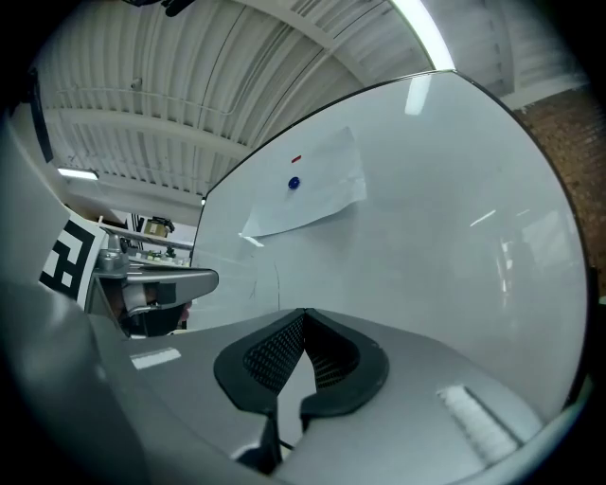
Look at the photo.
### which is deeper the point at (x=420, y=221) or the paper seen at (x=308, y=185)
The paper seen at (x=308, y=185)

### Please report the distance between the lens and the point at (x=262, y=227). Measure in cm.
31.9 cm

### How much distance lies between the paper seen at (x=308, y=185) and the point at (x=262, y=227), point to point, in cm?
13.9 cm

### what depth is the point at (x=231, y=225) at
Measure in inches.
16.2 in

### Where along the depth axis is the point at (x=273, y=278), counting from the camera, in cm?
26.7 cm

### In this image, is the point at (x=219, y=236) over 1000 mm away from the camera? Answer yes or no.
No

